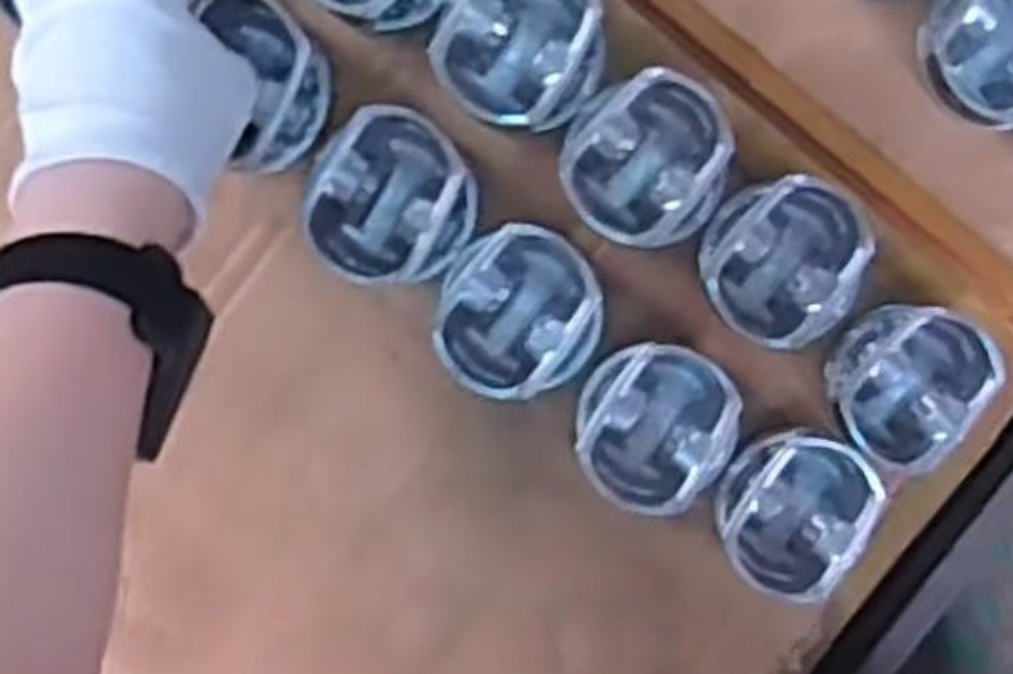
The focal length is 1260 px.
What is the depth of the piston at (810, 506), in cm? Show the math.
Endpoints: (835, 439), (759, 591)
Physical size ≈ 8.1 cm
Size in pixels = √((835 − 759)² + (591 − 439)²) = 170 px
Depth = focal length × physical size / size in pixels = 1260 × 8.1 / 170 = 60.0 cm
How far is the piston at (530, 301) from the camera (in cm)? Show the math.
Endpoints: (518, 223), (518, 401)
Physical size ≈ 8.2 cm
Size in pixels = 401 − 223 = 178 px
Depth = focal length × physical size / size in pixels = 1260 × 8.2 / 178 = 58.0 cm
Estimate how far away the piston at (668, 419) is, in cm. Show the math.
Endpoints: (657, 343), (657, 518)
Physical size ≈ 8.2 cm
Size in pixels = 518 − 343 = 175 px
Depth = focal length × physical size / size in pixels = 1260 × 8.2 / 175 = 59.0 cm
